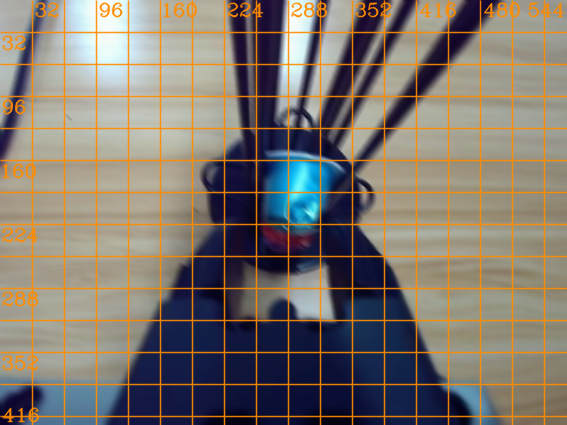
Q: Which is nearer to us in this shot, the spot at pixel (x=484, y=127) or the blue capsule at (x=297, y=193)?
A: The blue capsule at (x=297, y=193)
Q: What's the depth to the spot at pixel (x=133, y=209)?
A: Approx. 20.2 cm
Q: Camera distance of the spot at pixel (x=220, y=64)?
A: Approx. 24.1 cm
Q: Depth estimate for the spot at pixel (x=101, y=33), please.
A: Approx. 23.8 cm
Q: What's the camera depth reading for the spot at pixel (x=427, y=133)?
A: Approx. 24.2 cm
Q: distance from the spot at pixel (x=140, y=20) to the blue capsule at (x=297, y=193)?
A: Approx. 23.7 cm
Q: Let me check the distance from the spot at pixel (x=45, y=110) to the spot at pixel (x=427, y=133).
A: Approx. 29.8 cm
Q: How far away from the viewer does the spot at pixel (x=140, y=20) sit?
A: Approx. 24.4 cm
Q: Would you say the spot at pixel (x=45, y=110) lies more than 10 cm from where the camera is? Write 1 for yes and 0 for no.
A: 1
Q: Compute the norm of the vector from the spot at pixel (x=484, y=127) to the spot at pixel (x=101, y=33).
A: Approx. 32.6 cm
